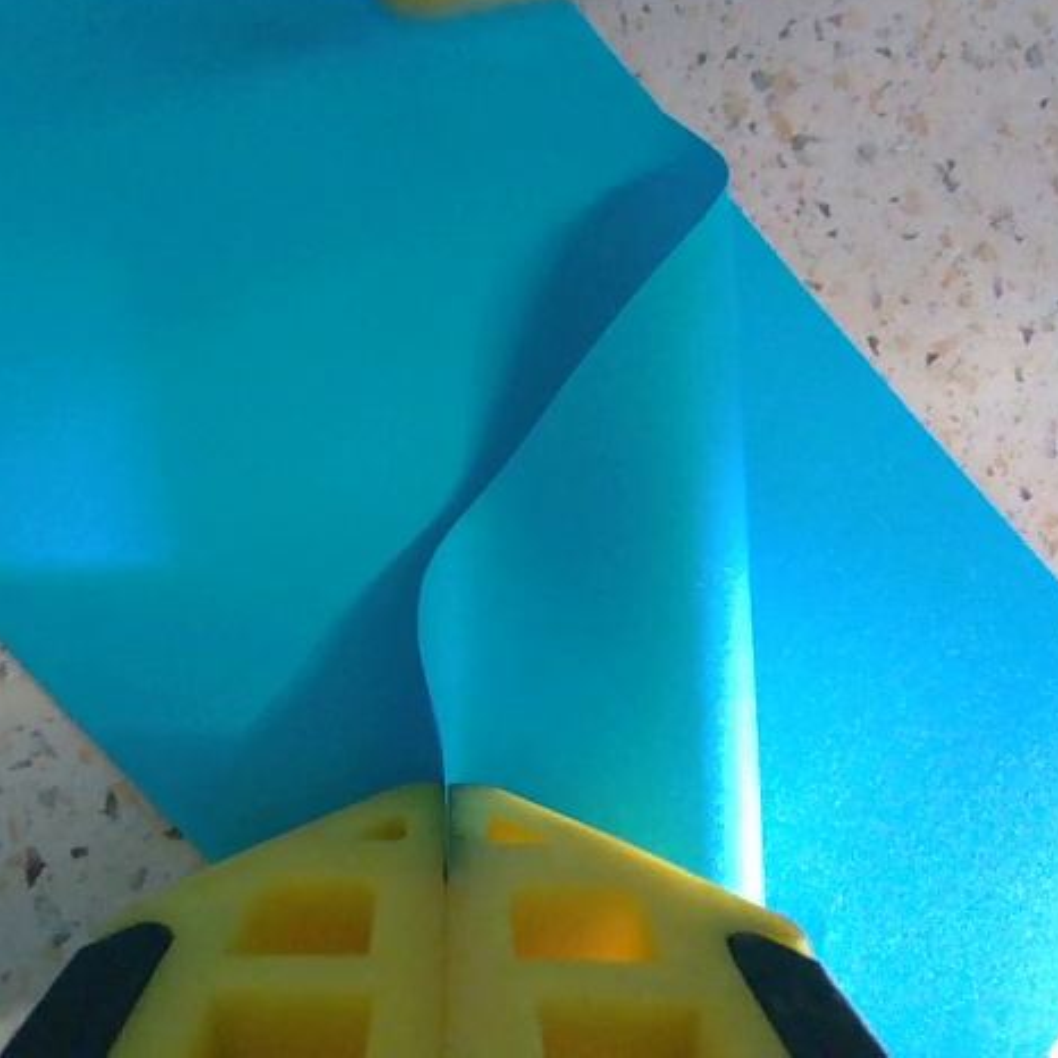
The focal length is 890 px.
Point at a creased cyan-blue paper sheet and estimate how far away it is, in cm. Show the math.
Pixel: (350, 389)
Endpoints: (117, 756), (725, 180)
Size in the image = sqrt((725 - 117)^2 + (756 - 180)^2) = 838 px
True size ≈ 9.6 cm
Depth = focal length * true size / size in the image = 890 * 9.6 / 838 = 10.2 cm
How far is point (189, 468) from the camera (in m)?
0.092
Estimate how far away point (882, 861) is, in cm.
10.3
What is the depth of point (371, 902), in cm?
7.1
